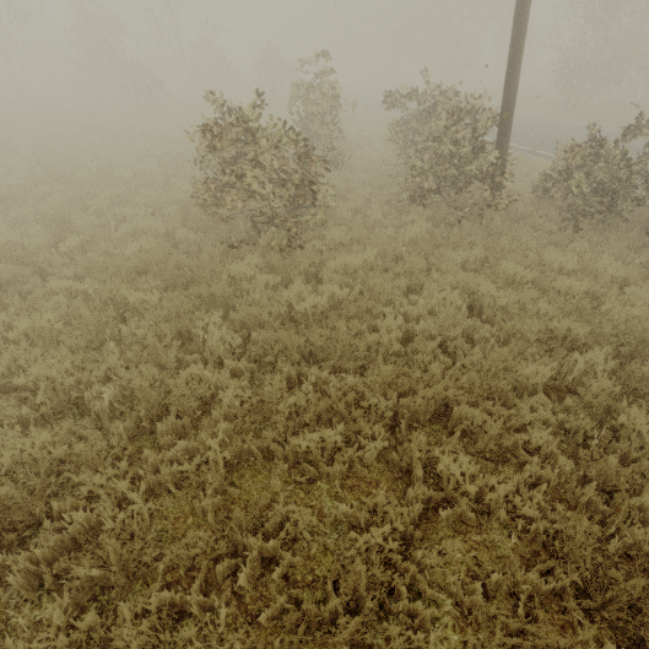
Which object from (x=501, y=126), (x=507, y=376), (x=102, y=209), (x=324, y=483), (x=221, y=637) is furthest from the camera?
(x=102, y=209)

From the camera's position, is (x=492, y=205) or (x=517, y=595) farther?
(x=492, y=205)

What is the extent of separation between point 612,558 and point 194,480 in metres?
4.16

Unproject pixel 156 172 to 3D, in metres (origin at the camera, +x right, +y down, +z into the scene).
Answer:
(-5.25, -4.73, 12.66)

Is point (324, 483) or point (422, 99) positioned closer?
point (324, 483)

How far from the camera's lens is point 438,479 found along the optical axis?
13.6 feet

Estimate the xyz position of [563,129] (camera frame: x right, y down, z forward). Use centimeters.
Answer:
(1127, -912, 1854)

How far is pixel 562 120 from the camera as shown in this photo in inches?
838

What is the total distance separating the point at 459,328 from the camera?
5.84 meters

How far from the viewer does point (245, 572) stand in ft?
10.7

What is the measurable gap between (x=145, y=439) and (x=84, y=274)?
401cm

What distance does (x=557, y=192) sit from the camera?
8.77m

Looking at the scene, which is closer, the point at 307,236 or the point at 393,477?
the point at 393,477

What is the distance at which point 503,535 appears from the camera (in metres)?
3.67

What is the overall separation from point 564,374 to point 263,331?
14.1 feet

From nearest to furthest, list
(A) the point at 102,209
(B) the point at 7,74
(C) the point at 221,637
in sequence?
(C) the point at 221,637 < (A) the point at 102,209 < (B) the point at 7,74

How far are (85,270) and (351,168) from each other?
832cm

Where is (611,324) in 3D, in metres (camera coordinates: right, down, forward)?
(4.50, 0.01, 6.03)

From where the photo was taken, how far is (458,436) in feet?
14.1

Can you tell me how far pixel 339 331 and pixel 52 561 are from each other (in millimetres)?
3804

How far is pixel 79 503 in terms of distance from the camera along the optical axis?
12.4 feet

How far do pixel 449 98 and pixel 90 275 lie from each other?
958 cm
